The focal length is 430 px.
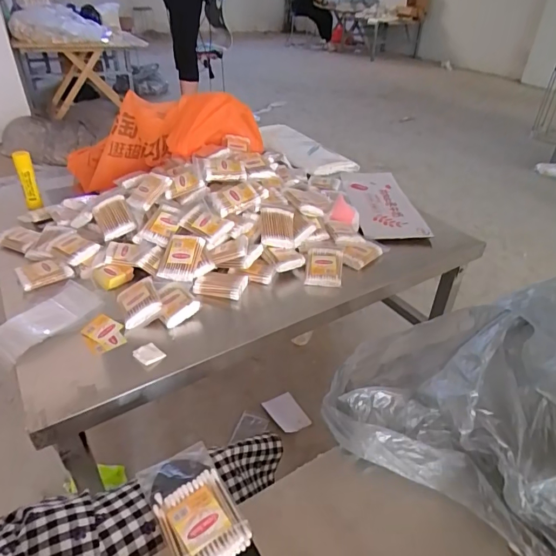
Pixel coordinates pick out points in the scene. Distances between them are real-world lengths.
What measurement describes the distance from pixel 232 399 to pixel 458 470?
75.4 cm

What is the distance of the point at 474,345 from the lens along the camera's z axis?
1.425ft

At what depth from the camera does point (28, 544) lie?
330 mm

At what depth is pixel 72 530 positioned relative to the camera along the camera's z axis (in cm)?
34.3

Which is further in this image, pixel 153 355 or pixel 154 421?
pixel 154 421

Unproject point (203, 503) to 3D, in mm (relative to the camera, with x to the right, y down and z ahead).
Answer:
(-64, 196, 371)

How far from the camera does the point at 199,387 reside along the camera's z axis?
3.655 feet

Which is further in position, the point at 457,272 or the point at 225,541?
the point at 457,272

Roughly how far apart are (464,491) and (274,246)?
0.442m

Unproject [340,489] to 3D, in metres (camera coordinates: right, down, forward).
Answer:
(0.059, 0.199, 0.402)

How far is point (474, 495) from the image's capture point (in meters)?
0.385

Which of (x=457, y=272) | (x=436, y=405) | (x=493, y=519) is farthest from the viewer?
(x=457, y=272)

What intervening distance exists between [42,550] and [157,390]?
0.686 feet

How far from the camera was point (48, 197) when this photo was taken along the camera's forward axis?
100.1 cm

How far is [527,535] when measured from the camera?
0.357 metres

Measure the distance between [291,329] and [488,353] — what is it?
0.260 metres

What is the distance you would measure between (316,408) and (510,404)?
0.686 meters

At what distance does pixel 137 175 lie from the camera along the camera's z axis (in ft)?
2.677

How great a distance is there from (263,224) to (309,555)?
1.655 ft

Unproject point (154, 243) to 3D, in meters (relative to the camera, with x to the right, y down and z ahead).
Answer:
(-0.202, -0.056, 0.698)

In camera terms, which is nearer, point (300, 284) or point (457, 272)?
point (300, 284)

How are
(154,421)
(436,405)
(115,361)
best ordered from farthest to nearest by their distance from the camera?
1. (154,421)
2. (115,361)
3. (436,405)

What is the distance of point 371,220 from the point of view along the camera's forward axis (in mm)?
874
